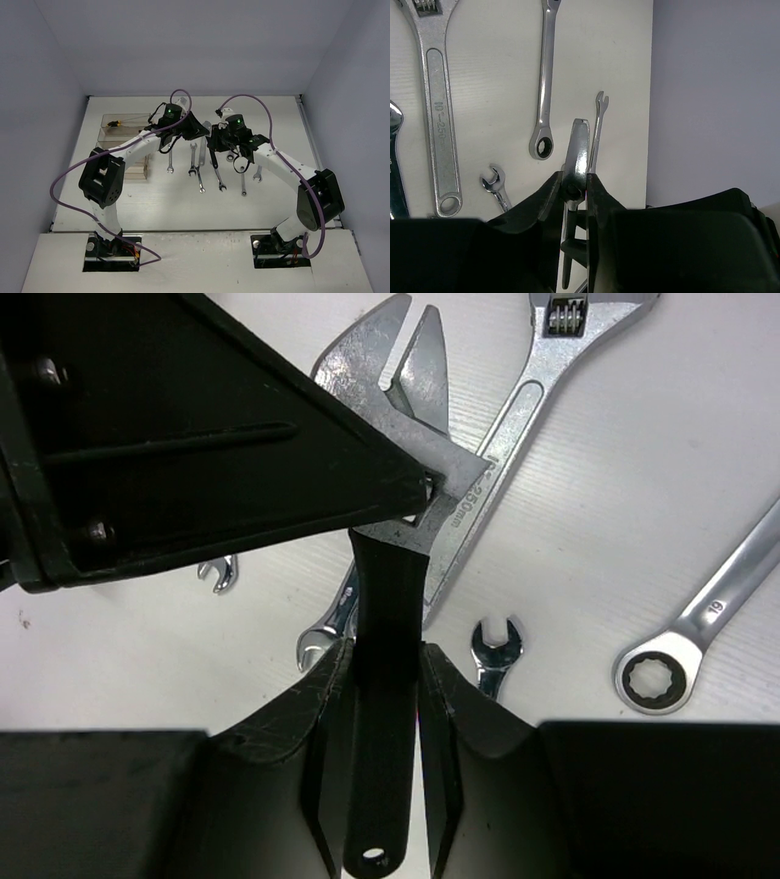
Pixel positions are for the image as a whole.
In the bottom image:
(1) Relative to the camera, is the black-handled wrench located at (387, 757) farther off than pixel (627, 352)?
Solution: No.
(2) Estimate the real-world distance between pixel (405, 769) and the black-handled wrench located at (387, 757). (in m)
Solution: About 0.008 m.
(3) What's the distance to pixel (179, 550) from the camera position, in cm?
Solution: The depth is 10.0 cm.
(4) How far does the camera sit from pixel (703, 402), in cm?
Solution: I'd estimate 23.6 cm.
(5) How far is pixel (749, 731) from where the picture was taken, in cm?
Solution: The camera is 3.4 cm from pixel (749, 731).
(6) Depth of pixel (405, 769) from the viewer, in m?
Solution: It's 0.155 m away.
